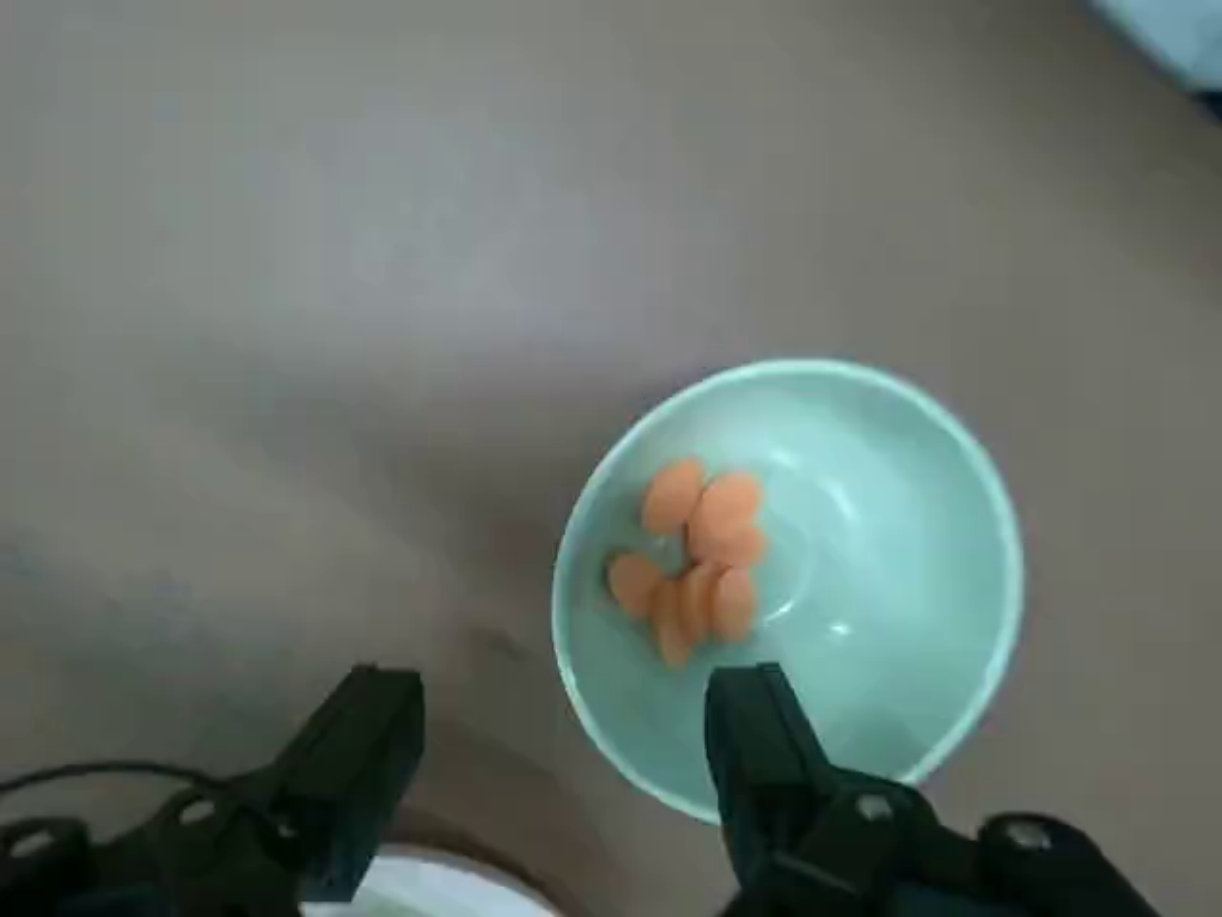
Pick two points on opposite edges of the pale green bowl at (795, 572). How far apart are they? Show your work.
Actual size ≈ 13.1 cm
Edge pixels: (552, 632), (1017, 536)
Size in pixels = √((1017 − 552)² + (632 − 536)²) = 475 px
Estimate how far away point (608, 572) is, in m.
0.223
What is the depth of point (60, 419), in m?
0.212
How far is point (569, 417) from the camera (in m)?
0.228
